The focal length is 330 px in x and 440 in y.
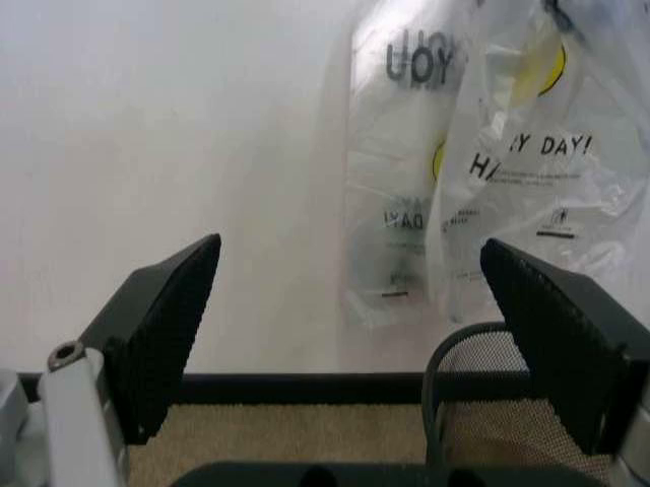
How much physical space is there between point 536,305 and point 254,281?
478 mm

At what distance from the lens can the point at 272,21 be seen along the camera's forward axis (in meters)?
0.430

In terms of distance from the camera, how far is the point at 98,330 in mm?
75

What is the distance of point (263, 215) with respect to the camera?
1.661ft

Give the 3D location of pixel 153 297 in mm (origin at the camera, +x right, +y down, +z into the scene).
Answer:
(-44, 10, 84)

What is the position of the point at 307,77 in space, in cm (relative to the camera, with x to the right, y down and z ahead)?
(-2.3, -17.3, 45.2)

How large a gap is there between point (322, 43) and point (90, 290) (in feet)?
1.524

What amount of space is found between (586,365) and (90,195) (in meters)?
0.580

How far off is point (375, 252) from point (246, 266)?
8.38 inches

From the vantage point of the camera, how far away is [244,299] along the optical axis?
1.794 ft

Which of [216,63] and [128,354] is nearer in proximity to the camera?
[128,354]

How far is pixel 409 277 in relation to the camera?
0.453 metres

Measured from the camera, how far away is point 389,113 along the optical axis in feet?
1.333

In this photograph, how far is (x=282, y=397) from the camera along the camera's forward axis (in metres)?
0.603

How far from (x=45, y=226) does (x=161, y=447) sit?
31.5 cm

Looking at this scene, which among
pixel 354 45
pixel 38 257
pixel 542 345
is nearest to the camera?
pixel 542 345

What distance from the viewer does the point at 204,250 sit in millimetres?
108

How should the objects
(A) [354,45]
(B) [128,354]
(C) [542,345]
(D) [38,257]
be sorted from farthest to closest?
(D) [38,257] → (A) [354,45] → (C) [542,345] → (B) [128,354]

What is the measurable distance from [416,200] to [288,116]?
0.198m

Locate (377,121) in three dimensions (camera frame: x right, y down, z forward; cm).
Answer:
(6.6, -11.5, 40.7)

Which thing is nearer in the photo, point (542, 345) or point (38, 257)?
point (542, 345)

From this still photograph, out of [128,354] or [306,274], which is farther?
[306,274]

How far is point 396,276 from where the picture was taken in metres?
0.450
